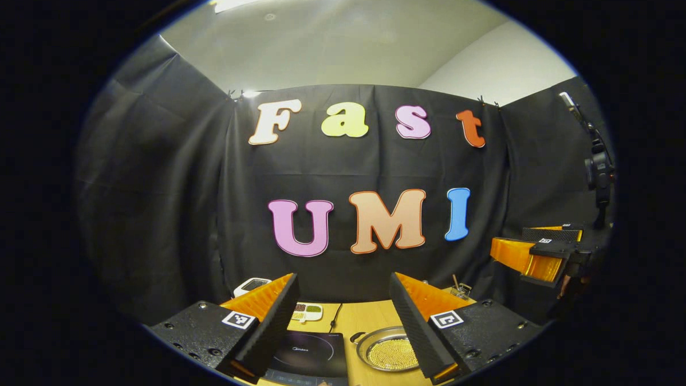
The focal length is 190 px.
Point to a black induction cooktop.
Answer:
[313,352]

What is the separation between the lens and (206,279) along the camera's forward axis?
62.5 cm

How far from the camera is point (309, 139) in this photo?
2.810ft

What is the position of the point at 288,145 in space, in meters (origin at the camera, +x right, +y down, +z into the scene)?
(-0.270, -0.270, 0.854)

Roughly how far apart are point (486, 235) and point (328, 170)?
0.958m

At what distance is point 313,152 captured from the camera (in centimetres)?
83.7

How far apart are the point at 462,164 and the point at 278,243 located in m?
1.035

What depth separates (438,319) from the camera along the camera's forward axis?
2.41 inches

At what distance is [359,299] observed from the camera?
755mm

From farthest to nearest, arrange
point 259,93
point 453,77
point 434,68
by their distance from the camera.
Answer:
point 434,68
point 453,77
point 259,93

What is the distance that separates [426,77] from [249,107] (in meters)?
3.148

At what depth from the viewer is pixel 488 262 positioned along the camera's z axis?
757mm

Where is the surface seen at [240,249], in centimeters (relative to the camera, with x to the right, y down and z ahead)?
(-50.8, 31.8, 76.7)

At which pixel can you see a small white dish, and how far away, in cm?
(307, 310), 64.4 cm

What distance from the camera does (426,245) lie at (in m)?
0.768

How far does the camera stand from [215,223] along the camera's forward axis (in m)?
0.768

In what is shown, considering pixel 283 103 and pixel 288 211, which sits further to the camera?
pixel 283 103

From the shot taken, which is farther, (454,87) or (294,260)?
(454,87)

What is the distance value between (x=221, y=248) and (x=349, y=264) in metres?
0.651
